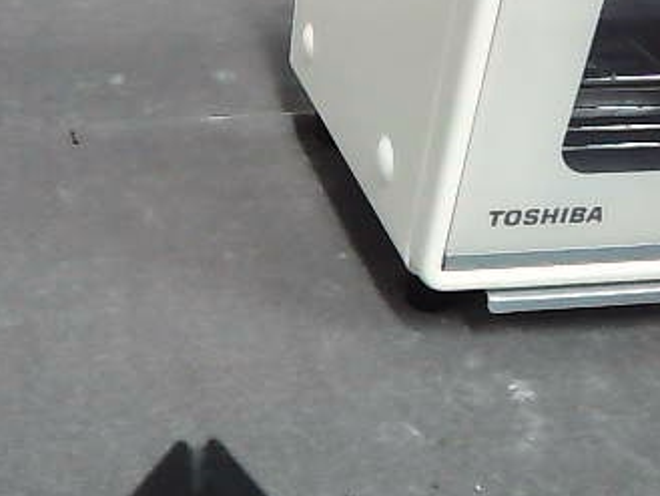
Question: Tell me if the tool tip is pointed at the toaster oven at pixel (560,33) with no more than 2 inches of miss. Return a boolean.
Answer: False

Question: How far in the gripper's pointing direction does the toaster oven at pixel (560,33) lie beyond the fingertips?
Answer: About 17.3 centimeters

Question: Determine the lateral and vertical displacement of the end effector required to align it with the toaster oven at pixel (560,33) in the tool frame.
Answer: Right: 10.7 centimeters / up: 3.5 centimeters

